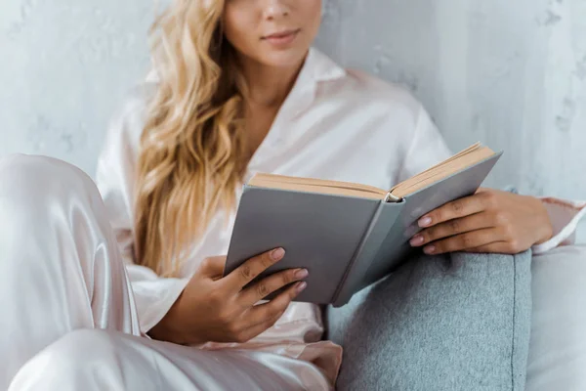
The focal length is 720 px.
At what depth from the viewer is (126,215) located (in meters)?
1.38

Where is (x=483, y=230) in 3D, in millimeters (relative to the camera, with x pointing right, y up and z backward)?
(292, -53, -1095)

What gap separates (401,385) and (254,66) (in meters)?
0.71

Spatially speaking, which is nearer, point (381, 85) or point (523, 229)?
point (523, 229)

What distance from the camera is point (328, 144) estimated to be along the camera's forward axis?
139 cm

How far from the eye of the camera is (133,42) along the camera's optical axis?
1.60 metres

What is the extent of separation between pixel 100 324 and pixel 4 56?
0.83 m

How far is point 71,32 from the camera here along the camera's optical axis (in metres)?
1.57

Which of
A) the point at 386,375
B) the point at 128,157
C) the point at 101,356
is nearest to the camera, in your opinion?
the point at 101,356

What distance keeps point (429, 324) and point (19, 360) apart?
57 cm

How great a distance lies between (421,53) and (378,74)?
11cm

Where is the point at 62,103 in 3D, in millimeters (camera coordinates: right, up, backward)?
(-520, 208, -1609)

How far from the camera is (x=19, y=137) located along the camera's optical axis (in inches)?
63.6

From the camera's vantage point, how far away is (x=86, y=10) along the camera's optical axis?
1.56m

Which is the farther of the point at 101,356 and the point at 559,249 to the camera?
the point at 559,249

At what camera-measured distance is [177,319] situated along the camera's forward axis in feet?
3.79

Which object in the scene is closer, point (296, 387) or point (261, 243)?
point (261, 243)

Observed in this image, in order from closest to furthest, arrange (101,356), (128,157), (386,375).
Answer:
(101,356) → (386,375) → (128,157)

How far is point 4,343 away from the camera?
872mm

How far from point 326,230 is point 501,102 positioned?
32.2 inches

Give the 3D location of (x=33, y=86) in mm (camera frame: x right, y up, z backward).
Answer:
(-576, 242, -1590)

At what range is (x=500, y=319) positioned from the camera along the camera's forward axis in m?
1.03

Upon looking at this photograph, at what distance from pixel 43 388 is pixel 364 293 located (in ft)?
2.09
